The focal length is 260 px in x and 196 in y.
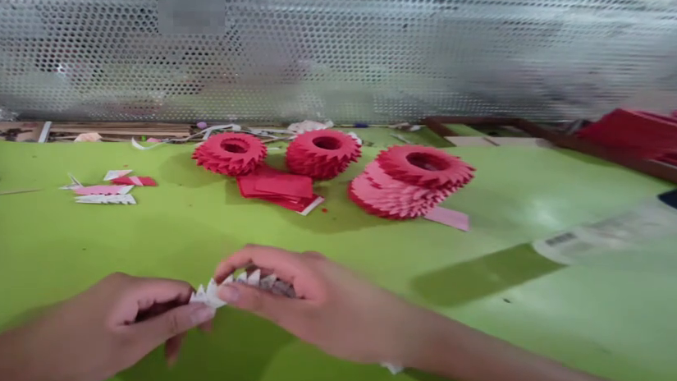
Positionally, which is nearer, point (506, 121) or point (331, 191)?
point (331, 191)

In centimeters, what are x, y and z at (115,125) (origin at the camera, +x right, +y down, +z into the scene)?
(-41.3, -17.6, 39.1)

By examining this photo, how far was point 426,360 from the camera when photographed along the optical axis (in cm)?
18.0

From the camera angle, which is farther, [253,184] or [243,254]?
[253,184]

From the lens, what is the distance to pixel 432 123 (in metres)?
0.685

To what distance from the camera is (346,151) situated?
40.0 centimetres

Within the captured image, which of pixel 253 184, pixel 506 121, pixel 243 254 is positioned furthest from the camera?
pixel 506 121

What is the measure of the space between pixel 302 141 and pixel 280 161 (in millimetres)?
63

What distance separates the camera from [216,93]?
0.683 meters

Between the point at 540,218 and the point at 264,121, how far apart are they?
1.522 ft

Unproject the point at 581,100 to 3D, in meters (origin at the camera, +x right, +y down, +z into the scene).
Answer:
(0.633, -0.352, 1.138)

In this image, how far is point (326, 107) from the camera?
33.83 inches

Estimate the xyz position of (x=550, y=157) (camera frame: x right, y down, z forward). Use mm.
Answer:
(324, -77, 651)

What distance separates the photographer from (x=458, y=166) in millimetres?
384

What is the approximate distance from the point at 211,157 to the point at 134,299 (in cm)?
25.2

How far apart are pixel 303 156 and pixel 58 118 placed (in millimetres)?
480

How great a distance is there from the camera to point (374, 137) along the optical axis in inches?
24.79

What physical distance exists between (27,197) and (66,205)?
60mm

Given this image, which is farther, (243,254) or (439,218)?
(439,218)

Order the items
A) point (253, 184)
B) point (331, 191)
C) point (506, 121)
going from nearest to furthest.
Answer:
point (253, 184), point (331, 191), point (506, 121)

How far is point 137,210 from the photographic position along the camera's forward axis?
25.7 centimetres

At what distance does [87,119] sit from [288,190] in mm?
449

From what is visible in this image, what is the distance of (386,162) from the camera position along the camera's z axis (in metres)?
0.359
